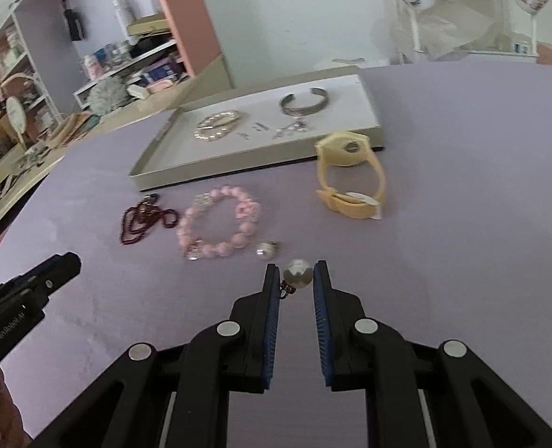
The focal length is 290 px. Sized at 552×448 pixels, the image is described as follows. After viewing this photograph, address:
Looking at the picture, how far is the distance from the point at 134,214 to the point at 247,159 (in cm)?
14.6

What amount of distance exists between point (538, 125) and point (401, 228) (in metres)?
0.24

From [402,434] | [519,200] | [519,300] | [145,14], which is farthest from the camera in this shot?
[145,14]

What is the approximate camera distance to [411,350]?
6.9 centimetres

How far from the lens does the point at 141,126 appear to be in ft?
1.68

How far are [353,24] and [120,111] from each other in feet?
2.46

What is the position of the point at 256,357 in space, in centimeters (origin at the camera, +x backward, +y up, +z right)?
(-7.3, -3.7, -0.6)

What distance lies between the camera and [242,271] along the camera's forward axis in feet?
0.71

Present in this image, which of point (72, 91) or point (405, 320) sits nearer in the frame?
point (405, 320)

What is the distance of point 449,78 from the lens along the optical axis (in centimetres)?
32.7

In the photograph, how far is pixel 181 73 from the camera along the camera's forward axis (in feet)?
2.29

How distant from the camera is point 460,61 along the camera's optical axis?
35.8cm

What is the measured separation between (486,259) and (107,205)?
0.42m

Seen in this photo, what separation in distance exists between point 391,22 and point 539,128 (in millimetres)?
703

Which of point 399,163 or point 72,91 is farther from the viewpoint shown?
point 72,91

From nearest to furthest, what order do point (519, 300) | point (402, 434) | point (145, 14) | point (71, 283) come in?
point (402, 434), point (519, 300), point (71, 283), point (145, 14)

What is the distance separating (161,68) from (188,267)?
673 mm

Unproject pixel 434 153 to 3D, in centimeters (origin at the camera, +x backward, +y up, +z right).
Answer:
(-23.9, 6.5, 14.9)

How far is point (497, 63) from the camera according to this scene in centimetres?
33.3

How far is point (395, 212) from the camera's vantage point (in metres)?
0.21

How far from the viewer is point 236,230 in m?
0.24

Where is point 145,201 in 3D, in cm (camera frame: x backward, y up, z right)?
(-31.6, 2.4, -15.4)

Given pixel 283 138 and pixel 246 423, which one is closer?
pixel 246 423
